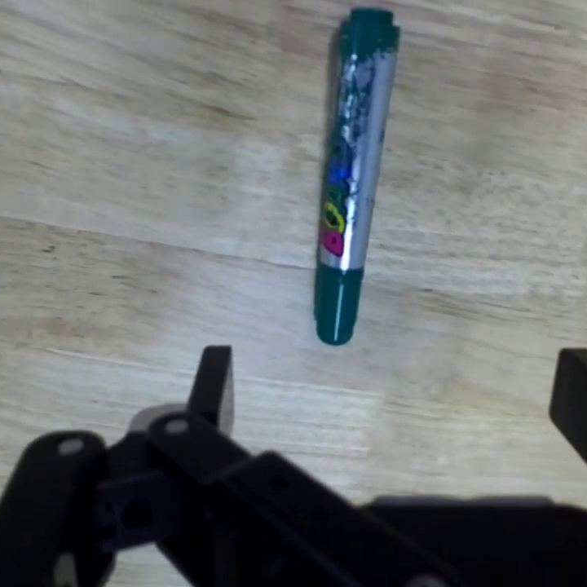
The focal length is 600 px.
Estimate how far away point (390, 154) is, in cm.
22.2
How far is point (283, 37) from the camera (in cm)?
20.4
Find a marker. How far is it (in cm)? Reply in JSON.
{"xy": [355, 164], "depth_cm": 20.5}
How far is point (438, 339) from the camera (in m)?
0.25
